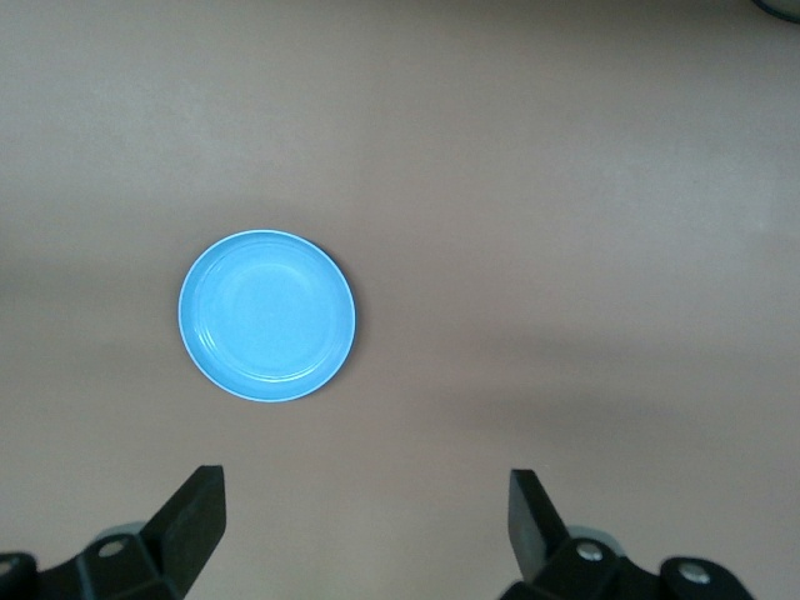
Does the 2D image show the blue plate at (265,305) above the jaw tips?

Yes

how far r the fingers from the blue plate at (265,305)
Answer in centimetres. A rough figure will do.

About 43 centimetres

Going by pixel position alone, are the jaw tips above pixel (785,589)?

Yes

